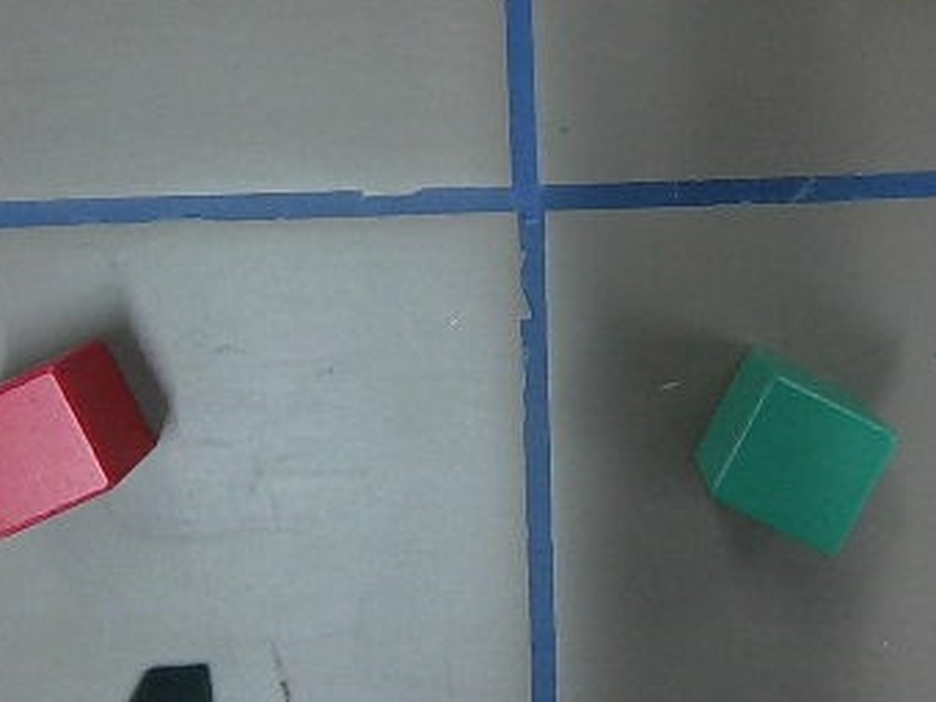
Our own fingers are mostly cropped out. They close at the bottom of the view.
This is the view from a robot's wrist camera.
How far does the TCP still need to travel forward to reach the level of the red block at x=56, y=436? [millimetres] A rough figure will do. Just the number. Answer: 280
Tell me whether the red block at x=56, y=436 sits left of the fingers. Return a boolean. Answer: true
